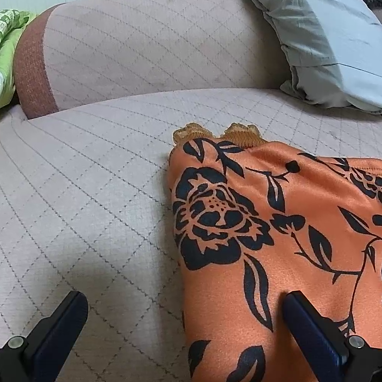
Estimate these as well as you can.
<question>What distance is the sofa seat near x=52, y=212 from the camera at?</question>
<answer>About 19.3 centimeters</answer>
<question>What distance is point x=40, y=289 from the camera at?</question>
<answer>About 14.1 centimeters</answer>
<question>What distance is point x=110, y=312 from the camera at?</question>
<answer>About 13.6 centimeters</answer>
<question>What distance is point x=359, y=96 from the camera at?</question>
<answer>About 26.3 centimeters</answer>
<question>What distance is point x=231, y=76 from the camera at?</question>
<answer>About 38.8 centimeters</answer>
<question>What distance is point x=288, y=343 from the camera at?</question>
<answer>About 8.6 centimeters</answer>
